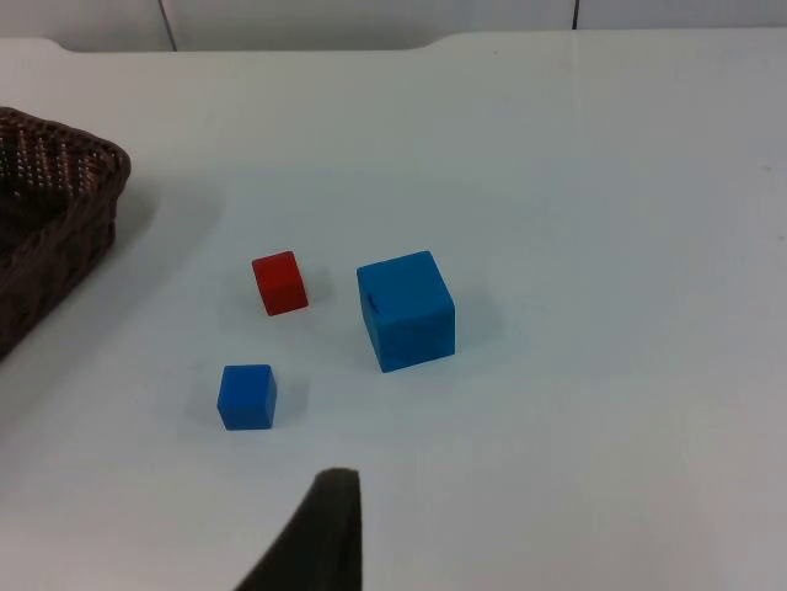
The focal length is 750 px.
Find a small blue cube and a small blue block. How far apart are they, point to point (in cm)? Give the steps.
Small blue cube: at (406, 298), depth: about 44.7 cm
Small blue block: at (247, 394), depth: about 43.6 cm
Difference across the image: about 10.8 cm
Depth difference = 44.7 - 43.6 = 1.1 cm
Distance = sqrt(difference across the image^2 + depth difference^2) = sqrt(10.8^2 + 1.1^2) = 10.9 cm
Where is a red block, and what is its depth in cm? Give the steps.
Pixel: (277, 273)
Edges: (271, 255), (288, 310)
Span in the image = sqrt((288 - 271)^2 + (310 - 255)^2) = 58 px
Physical span: about 3.9 cm
Distance from the camera = focal length * physical span / span in the image = 750 * 3.9 / 58 = 50.4 cm
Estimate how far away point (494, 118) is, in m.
0.64
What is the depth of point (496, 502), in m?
0.41
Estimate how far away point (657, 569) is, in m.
0.38
